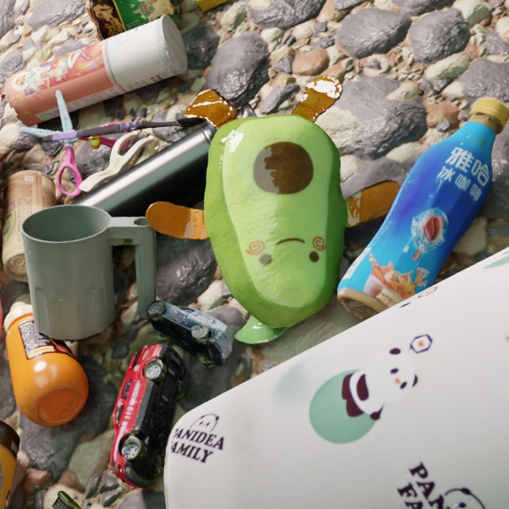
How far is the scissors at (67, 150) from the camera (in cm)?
93.3
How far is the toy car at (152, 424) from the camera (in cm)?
69.5
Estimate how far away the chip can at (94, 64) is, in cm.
97.3
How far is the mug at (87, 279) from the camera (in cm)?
76.1
